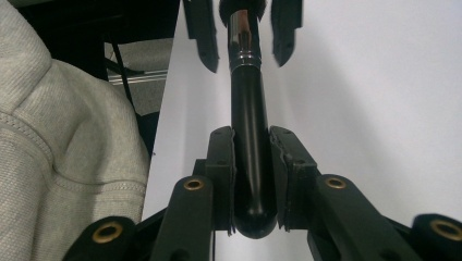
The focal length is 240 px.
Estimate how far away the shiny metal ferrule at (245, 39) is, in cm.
13.2
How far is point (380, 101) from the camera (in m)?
0.22
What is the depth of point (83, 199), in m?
0.20
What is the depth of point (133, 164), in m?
0.23
